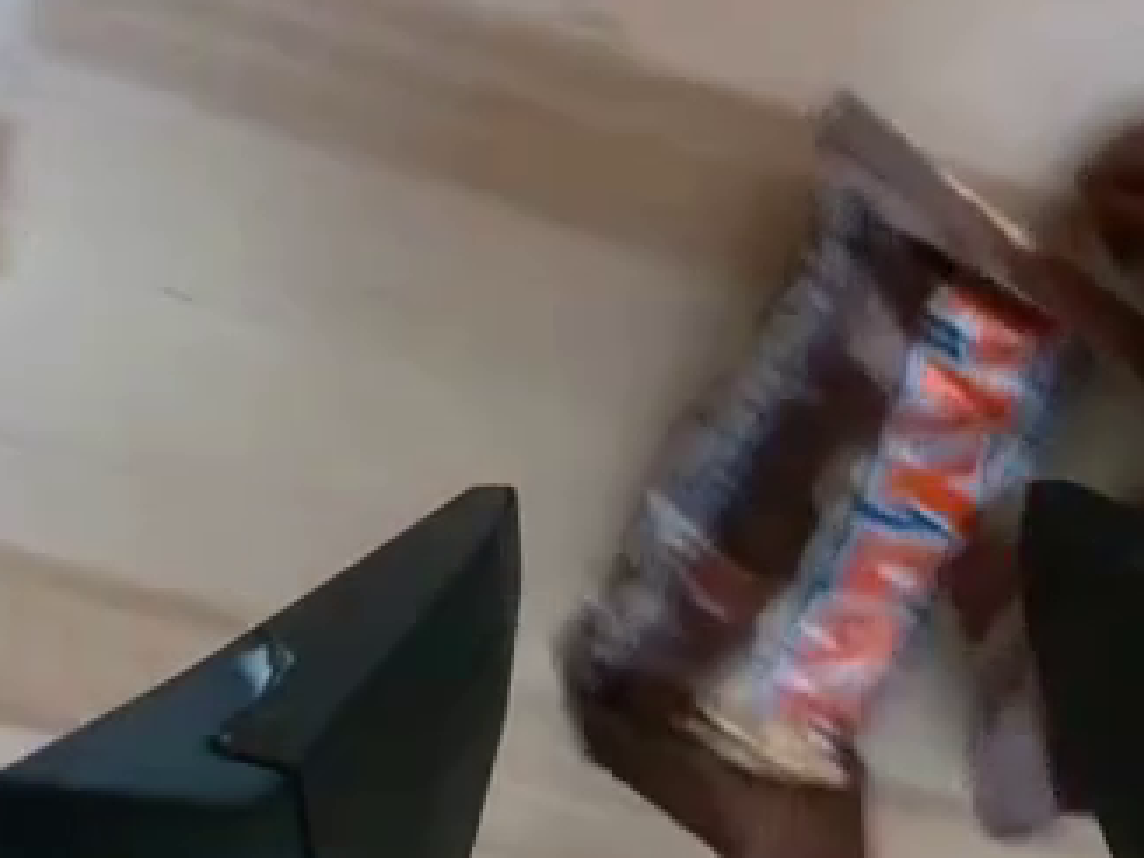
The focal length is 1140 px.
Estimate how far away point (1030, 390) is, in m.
0.109
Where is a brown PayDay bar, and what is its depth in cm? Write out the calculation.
Location: (862, 439)
Opposite edges: (664, 814), (999, 219)
Size in pixels = √((999 − 664)² + (814 − 219)²) = 683 px
Real size ≈ 7.0 cm
Distance = focal length × real size / size in pixels = 1140 × 7.0 / 683 = 11.7 cm
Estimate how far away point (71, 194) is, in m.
0.122
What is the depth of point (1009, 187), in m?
0.119
